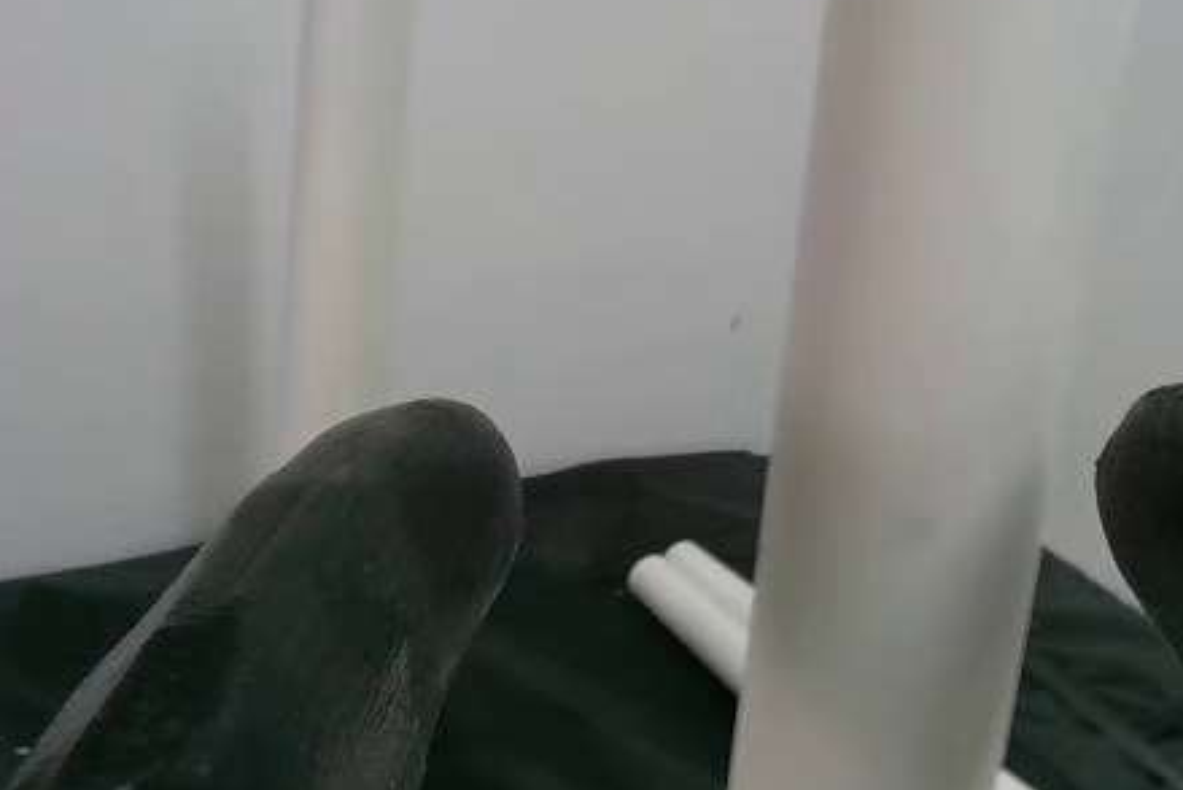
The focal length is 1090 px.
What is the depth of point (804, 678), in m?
0.103
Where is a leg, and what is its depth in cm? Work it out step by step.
Position in the image: (922, 416)
Endpoints: (786, 368), (1064, 404)
Span in pixels = sqrt((1064 - 786)^2 + (404 - 368)^2) = 280 px
Actual span: about 2.6 cm
Depth = focal length * actual span / span in pixels = 1090 * 2.6 / 280 = 10.1 cm
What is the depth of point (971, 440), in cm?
9.4
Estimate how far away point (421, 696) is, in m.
0.078
